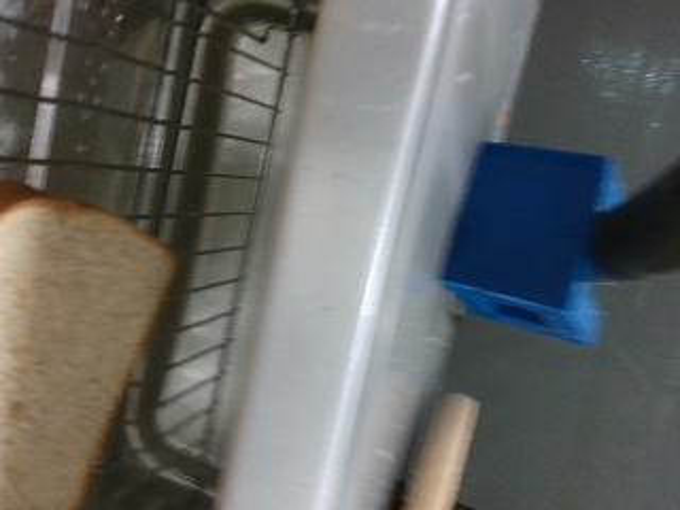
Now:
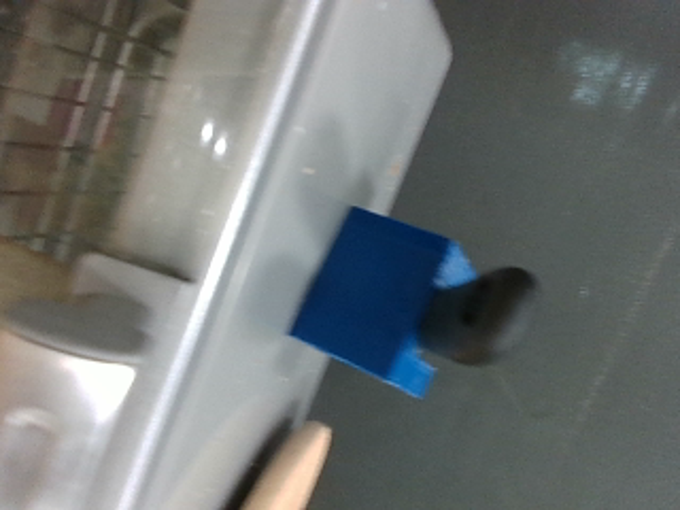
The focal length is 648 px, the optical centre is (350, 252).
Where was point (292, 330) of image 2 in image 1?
[444, 275]
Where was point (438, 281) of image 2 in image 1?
[600, 202]
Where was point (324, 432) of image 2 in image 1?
[471, 402]
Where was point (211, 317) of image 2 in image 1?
[396, 229]
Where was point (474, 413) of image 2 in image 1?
[597, 395]
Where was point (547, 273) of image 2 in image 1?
hidden
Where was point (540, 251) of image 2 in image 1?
hidden
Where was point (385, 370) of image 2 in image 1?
[563, 301]
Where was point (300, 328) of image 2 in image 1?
[453, 272]
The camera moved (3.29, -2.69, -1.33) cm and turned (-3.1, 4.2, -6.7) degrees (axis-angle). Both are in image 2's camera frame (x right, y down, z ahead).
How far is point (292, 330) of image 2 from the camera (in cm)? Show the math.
Match in image 1: (444, 275)
Lens distortion: small
Without the rotation = (444, 275) rotated by (3.1, -4.2, 6.7) degrees = (395, 248)
Parallax in x = 395 − 292 = 103 px
Pixels from centre = 395 − 350 = 45 px
Depth = (focal length × move right − pixels from centre × move ahead) / parallax = (648 × 3.29 − 45 × (-1.33)) / 103 = (2131.92 − (-59.85)) / 103 = 2191.77 / 103 = 21.3 cm
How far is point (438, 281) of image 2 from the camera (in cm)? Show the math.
Match in image 1: (600, 202)
Lens distortion: small
Without the rotation = (600, 202) rotated by (3.1, -4.2, 6.7) degrees = (554, 195)
Parallax in x = 554 − 438 = 116 px
Pixels from centre = 554 − 350 = 204 px
Depth = (focal length × move right − pixels from centre × move ahead) / parallax = (648 × 3.29 − 204 × (-1.33)) / 116 = (2131.92 − (-271.32)) / 116 = 2403.24 / 116 = 20.7 cm
